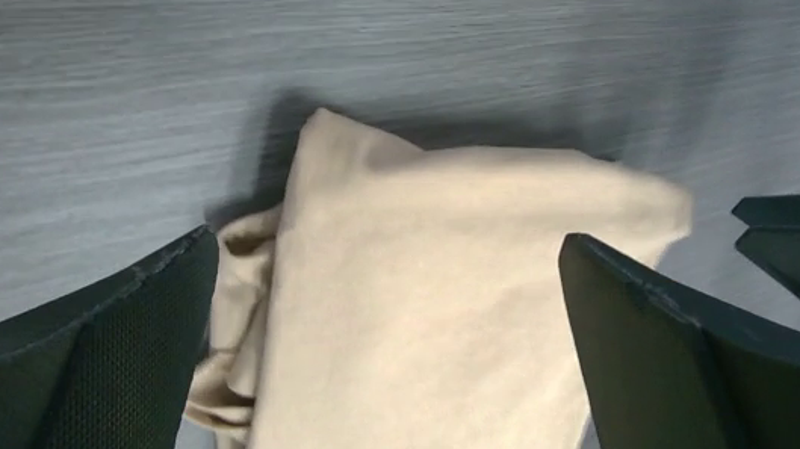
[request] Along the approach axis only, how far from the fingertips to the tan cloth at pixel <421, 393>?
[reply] 2.3 cm
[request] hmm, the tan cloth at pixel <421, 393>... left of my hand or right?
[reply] Right
